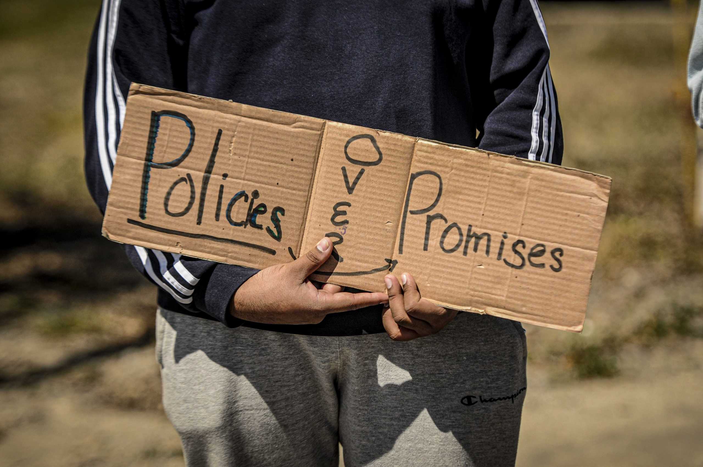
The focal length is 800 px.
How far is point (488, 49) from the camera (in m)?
0.99
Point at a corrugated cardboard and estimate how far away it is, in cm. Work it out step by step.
Pixel: (356, 206)
Edges: (117, 157), (595, 252)
Apparent span = √((595 − 117)² + (252 − 157)²) = 487 px
True span ≈ 55.0 cm
Depth = focal length × true span ÷ apparent span = 800 × 55.0 ÷ 487 = 90.3 cm
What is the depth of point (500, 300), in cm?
90.7
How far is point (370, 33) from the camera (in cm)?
94.0
